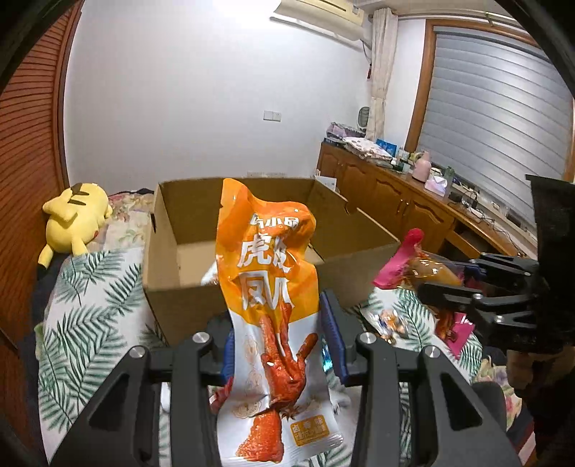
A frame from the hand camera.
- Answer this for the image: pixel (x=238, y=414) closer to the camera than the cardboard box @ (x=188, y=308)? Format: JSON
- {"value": true}
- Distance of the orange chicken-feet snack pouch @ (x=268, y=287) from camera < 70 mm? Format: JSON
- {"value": false}
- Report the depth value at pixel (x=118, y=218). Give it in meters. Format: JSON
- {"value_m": 0.817}
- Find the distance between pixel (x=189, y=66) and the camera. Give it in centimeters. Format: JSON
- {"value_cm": 124.1}
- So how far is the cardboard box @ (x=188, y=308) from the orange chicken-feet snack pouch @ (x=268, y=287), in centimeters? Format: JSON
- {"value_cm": 10.5}
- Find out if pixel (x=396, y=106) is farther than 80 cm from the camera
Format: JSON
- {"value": true}
